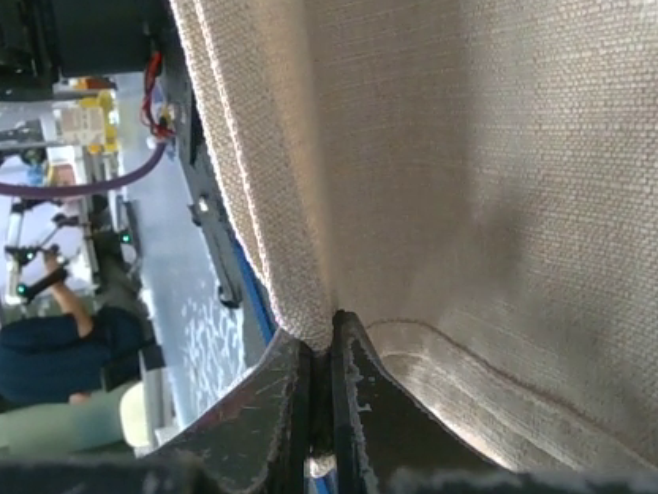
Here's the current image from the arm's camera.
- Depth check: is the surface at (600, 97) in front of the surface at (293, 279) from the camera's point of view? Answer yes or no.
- Yes
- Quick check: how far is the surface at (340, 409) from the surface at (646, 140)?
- 5.7cm
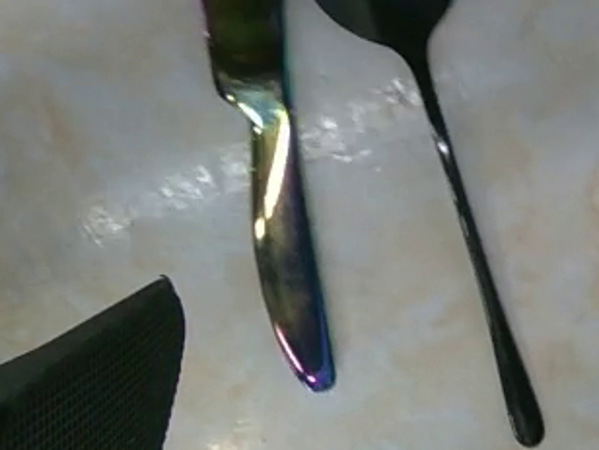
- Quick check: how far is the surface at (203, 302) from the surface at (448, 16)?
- 10.8cm
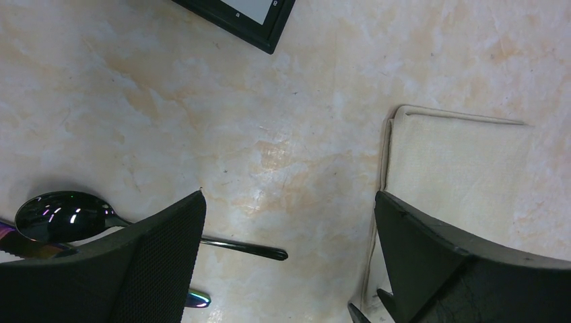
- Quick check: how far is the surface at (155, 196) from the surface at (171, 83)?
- 8.9cm
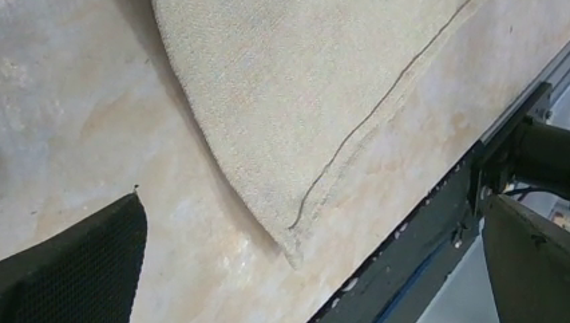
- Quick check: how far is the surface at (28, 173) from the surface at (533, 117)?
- 52.4cm
